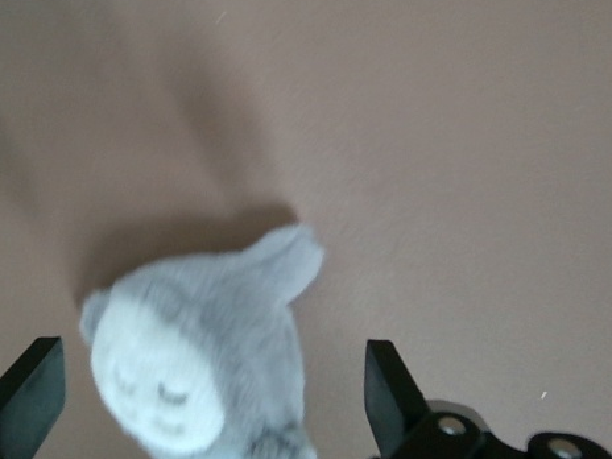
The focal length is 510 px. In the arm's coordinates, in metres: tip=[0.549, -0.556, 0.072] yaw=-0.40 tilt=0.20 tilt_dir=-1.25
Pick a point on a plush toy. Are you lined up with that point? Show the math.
Plush toy: at (201, 375)
Going straight down, the gripper lands at: (211, 338)
Error right in the picture ≈ -0.005 m
Error up in the picture ≈ -0.012 m
Picture right, in the arm's axes = (cos(yaw), sin(yaw)) = (cos(-0.40), sin(-0.40)) = (0.921, -0.389)
Picture up, in the arm's axes = (-sin(yaw), cos(yaw)) = (0.389, 0.921)
Move = error right * picture right + error up * picture up = -0.005 * (0.921, -0.389) + (-0.012) * (0.389, 0.921) = (-0.009, -0.009) m
New position = tip + move = (0.549, -0.556) + (-0.009, -0.009) = (0.540, -0.565) m
Distance to move = sqrt((-0.009)^2 + (-0.009)^2) = 0.013 m
Lined up (within 0.02 m)? 0.013 < 0.02, so yes
